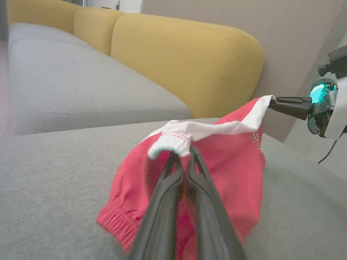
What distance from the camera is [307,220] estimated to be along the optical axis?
243 mm

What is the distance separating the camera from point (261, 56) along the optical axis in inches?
31.02

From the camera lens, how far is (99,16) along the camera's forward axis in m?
1.55

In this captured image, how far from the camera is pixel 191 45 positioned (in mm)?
795

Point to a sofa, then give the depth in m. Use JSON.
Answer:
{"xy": [184, 61], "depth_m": 0.830}

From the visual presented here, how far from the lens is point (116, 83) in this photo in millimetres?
659

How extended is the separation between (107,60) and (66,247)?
3.559 feet

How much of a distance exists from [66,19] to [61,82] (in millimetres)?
2159

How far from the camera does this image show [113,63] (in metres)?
1.05

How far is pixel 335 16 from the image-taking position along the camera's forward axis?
0.63 metres

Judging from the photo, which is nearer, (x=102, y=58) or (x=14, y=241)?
(x=14, y=241)

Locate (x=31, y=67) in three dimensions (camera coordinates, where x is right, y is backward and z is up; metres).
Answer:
(-0.502, -0.645, 0.221)

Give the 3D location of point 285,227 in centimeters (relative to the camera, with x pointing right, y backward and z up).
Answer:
(15.2, -22.2, -13.2)

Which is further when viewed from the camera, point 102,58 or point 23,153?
point 102,58

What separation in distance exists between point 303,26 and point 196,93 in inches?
21.24

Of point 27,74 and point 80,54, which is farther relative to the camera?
point 80,54

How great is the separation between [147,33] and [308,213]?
111.3 centimetres

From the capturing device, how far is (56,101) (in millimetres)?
469
